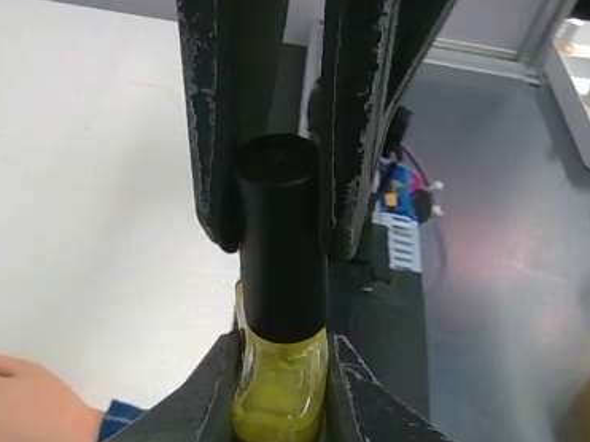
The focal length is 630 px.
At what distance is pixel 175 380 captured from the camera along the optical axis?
477 mm

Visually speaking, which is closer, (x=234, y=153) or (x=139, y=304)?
(x=234, y=153)

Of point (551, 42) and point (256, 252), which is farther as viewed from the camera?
point (551, 42)

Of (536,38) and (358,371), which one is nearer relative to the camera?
(358,371)

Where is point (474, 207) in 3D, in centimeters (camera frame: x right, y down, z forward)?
(18.8, -1.3, 65.7)

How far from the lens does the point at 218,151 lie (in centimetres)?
9.5

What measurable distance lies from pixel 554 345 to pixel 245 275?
51.7 centimetres

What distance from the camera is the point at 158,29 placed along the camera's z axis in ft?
2.580

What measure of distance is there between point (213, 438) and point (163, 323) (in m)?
0.436

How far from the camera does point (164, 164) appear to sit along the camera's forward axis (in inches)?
24.91

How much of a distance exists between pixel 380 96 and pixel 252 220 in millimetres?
27

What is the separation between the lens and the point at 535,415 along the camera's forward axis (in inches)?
19.72

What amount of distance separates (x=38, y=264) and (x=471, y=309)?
38.5cm

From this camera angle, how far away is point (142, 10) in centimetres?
84.2

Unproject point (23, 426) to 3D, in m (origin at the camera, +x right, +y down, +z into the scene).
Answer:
(-0.181, 0.137, 0.401)

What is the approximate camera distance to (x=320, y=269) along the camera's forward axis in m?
0.106

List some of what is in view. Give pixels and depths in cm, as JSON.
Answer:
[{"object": "yellow bottle", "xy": [280, 423], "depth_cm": 11.0}]

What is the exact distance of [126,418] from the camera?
0.397m
